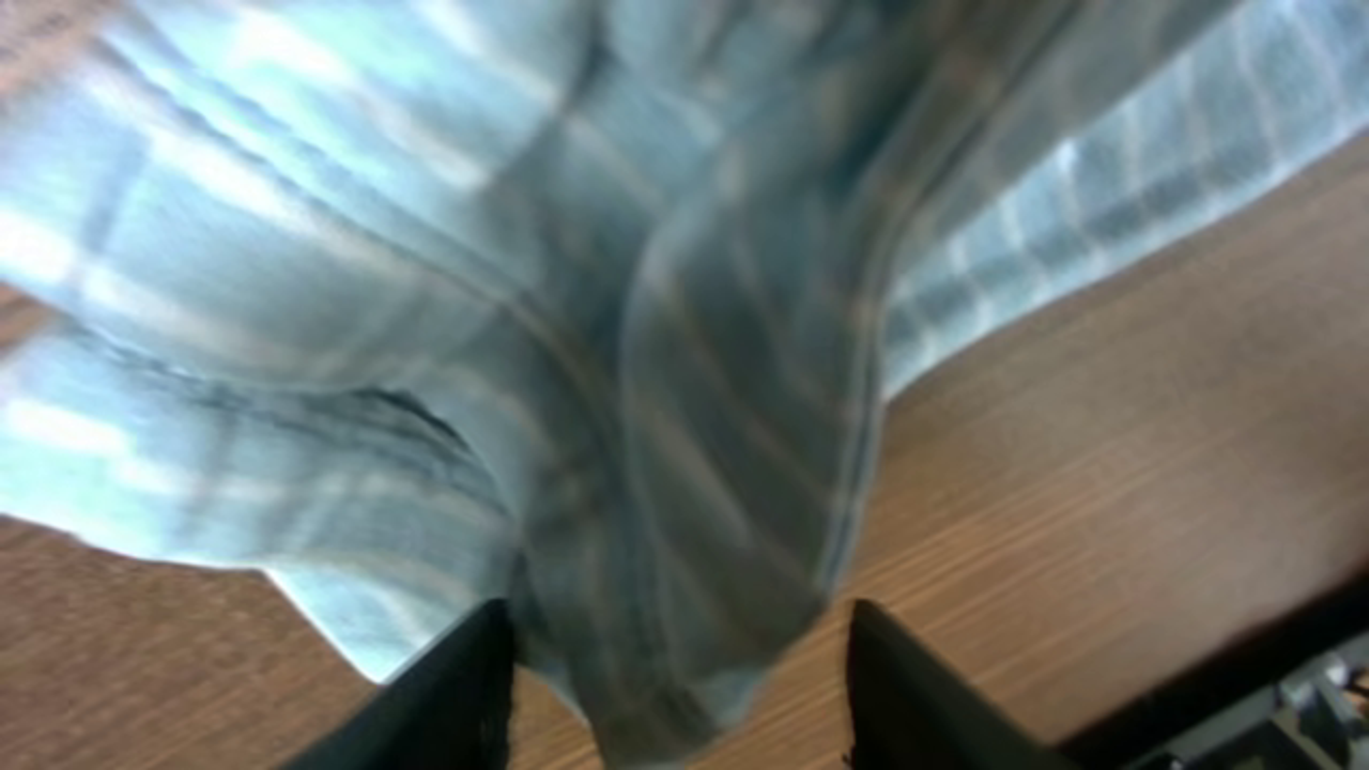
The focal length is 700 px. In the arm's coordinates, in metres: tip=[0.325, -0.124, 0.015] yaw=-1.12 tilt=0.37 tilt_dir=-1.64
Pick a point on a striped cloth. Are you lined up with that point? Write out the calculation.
Striped cloth: at (505, 270)
Spot straight below the gripper: (668, 602)
Offset right in the picture ≈ -0.014 m
Offset up in the picture ≈ 0.047 m
Picture right, in the arm's axes = (cos(yaw), sin(yaw)) = (cos(-1.12), sin(-1.12)) = (0.436, -0.900)
Picture up, in the arm's axes = (-sin(yaw), cos(yaw)) = (0.900, 0.436)
Move = offset right × picture right + offset up × picture up = -0.014 × (0.436, -0.900) + 0.047 × (0.900, 0.436) = (0.036, 0.033) m
New position = tip + move = (0.325, -0.124) + (0.036, 0.033) = (0.361, -0.091) m
Length of the move = √(0.036² + 0.033²) = 0.049 m
Lined up (within 0.02 m)? 0.049 ≥ 0.02, so no
